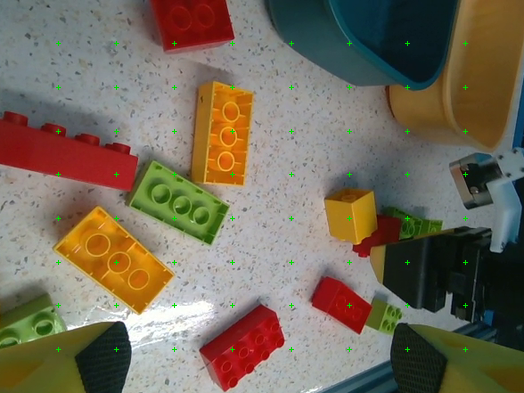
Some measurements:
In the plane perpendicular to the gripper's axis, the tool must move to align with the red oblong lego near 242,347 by 1.3 centimetres to the left and 13.3 centimetres down.
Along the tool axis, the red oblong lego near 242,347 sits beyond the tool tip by 11.6 centimetres.
